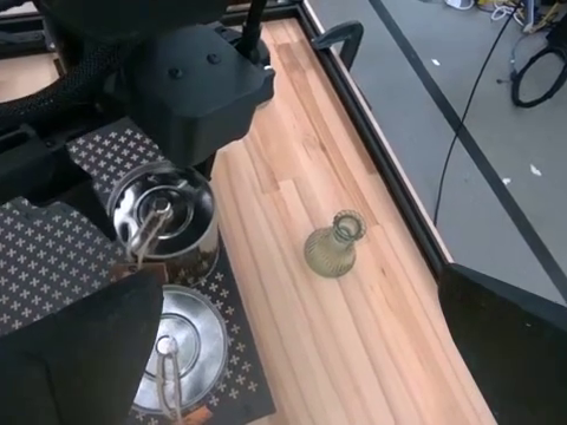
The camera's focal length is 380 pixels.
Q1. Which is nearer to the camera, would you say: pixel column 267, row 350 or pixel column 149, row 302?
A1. Pixel column 149, row 302

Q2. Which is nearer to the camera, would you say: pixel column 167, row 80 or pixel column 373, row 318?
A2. Pixel column 167, row 80

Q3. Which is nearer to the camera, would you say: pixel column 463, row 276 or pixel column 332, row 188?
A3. Pixel column 463, row 276

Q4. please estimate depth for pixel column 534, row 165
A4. 1790 millimeters

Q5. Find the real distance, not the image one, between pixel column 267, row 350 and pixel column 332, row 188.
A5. 246 millimeters

